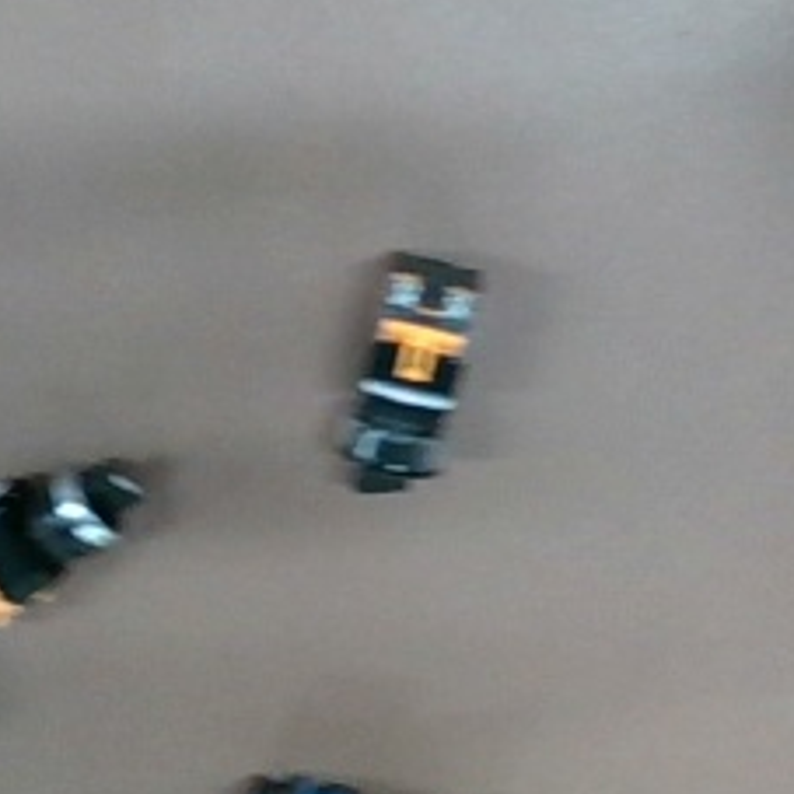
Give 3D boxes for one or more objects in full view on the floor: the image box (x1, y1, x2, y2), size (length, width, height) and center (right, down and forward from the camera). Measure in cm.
- small black robot: [343, 252, 483, 493]; [7.6, 3.0, 3.5]; [0.4, -0.7, 43.5] cm

